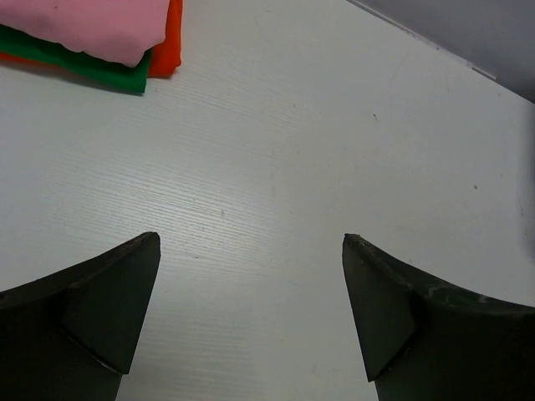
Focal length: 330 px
[request] What's the remaining forward stroke to the pink t-shirt @ (115, 31), in cm? Roughly is fine.
[reply] 20 cm in the pointing direction.
[request] Test item: indicate whether the pink t-shirt @ (115, 31) is located left or right of the gripper.
[reply] Confirmed: left.
